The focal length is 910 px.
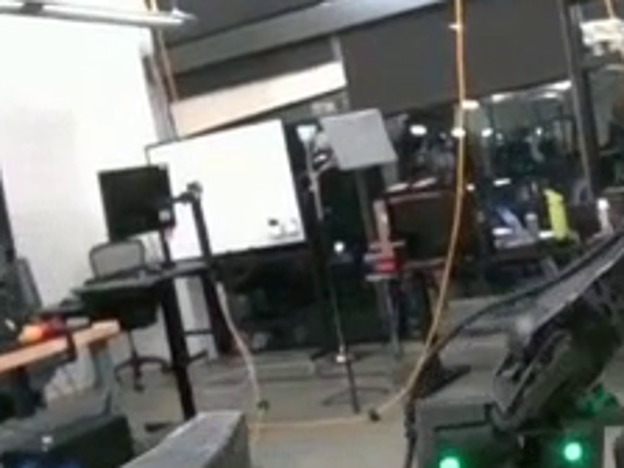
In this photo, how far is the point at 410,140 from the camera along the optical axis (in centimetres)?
512.6

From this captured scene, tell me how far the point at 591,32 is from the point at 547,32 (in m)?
0.238

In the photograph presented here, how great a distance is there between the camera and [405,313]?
487.8 centimetres

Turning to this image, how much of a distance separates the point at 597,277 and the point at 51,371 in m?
3.441

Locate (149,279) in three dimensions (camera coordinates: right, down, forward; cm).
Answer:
(-70.1, 20.8, 402.1)

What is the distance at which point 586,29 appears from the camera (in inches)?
186.70

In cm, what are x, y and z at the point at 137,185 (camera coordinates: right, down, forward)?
(-74.7, -20.5, 404.3)

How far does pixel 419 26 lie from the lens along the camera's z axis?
515.6 centimetres

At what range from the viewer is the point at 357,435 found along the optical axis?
14.097 ft

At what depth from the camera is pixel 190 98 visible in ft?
19.205

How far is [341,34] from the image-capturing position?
5.386 meters

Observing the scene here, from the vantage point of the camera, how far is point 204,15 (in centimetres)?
575.7

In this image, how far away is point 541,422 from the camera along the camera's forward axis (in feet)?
2.026

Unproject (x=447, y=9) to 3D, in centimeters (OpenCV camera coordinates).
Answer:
(76.4, -124.2, 507.9)
